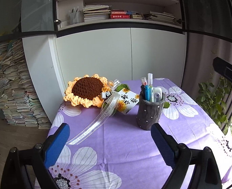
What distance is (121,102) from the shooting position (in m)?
0.354

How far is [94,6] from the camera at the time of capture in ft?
1.766

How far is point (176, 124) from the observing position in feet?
0.915

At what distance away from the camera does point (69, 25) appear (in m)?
0.572

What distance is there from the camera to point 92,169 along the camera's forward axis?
0.182 meters

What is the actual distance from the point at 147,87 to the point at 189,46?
0.905 m

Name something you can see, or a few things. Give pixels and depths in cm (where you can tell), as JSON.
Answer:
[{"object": "grey dotted pen holder", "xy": [149, 110], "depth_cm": 24.2}, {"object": "bookshelf cabinet", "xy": [119, 40], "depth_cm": 63.1}, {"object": "white correction tape", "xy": [157, 94], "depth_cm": 24.4}, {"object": "purple flowered tablecloth", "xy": [119, 137], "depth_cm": 26.4}, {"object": "card", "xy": [128, 102], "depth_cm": 35.6}, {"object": "plant", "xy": [215, 99]}]

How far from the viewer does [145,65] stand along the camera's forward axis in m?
0.753

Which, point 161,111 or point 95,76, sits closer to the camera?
point 161,111

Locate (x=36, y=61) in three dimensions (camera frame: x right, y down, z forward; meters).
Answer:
(-0.544, -0.228, 0.530)

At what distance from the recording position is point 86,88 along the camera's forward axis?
0.375m

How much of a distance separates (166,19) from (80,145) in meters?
1.083

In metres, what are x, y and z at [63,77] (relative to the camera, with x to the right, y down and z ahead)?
(-0.385, -0.129, 0.695)

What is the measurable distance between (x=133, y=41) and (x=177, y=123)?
0.590 metres

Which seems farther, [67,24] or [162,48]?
[162,48]

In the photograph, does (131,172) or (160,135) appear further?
(131,172)

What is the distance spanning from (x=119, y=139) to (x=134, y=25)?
703 millimetres

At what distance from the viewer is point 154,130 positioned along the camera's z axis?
0.334 feet
